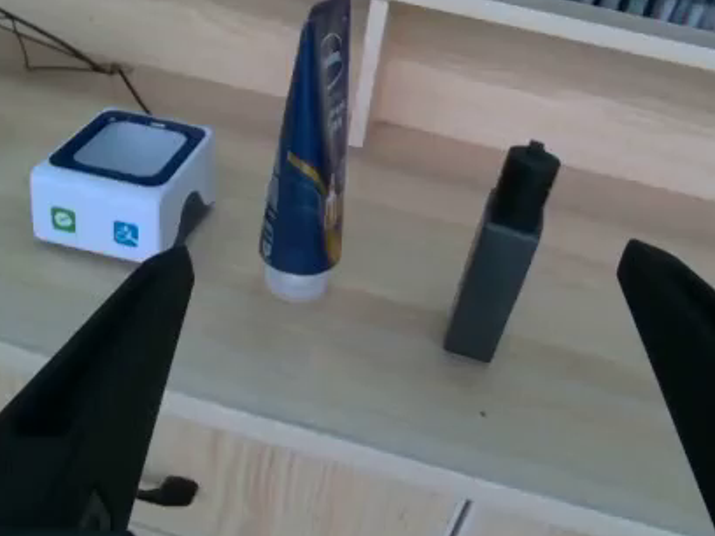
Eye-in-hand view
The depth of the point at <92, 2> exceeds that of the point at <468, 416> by 14.7 inches.
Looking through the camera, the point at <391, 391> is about 12.8 inches away.
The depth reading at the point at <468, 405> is 12.9 inches.
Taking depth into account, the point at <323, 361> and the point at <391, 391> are 1.7 inches apart.
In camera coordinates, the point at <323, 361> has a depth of 13.3 inches.
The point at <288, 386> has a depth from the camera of 12.4 inches.
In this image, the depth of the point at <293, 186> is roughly 13.3 inches.
